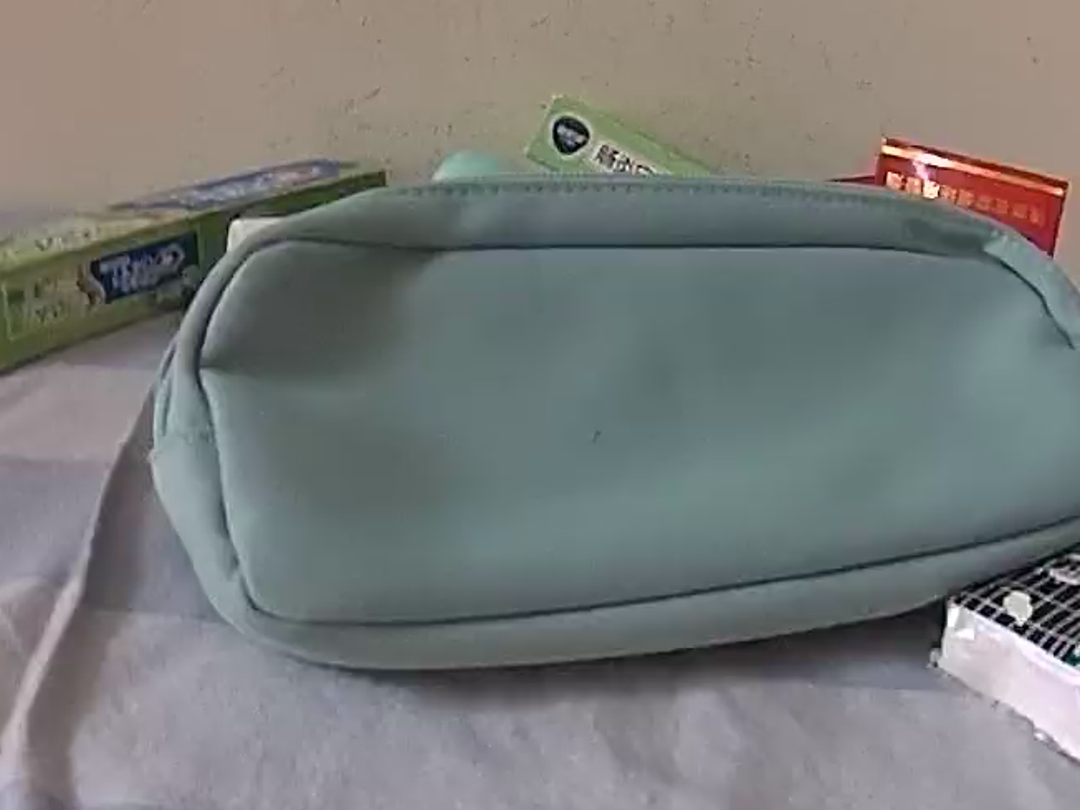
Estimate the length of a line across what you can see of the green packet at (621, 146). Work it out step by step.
Real span: about 5.9 cm
Endpoints: (538, 130), (700, 162)
Span in the image = sqrt((700 - 538)^2 + (162 - 130)^2) = 165 px
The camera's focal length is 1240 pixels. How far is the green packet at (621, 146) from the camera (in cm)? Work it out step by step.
Distance from the camera = focal length * real span / span in the image = 1240 * 5.9 / 165 = 44.3 cm
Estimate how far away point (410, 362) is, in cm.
24.3
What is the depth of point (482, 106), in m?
0.483
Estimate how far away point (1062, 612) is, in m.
0.248
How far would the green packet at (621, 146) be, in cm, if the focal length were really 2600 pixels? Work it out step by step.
Distance from the camera = focal length * real span / span in the image = 2600 * 5.9 / 165 = 93.0 cm
